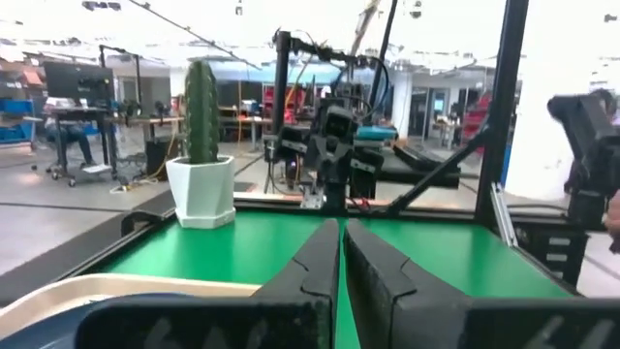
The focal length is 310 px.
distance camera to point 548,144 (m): 3.814
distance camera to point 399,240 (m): 0.661
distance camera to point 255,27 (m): 5.065
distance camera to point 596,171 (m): 0.720
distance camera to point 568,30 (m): 3.663
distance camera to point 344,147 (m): 0.568
